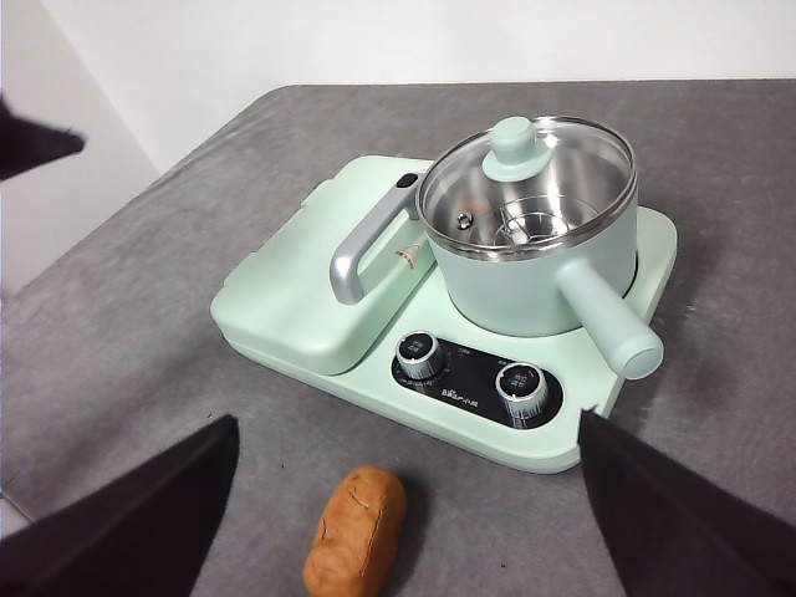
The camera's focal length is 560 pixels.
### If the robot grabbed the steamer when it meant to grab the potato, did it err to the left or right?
right

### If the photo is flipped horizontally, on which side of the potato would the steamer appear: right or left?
left

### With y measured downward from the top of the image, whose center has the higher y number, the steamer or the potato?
the potato

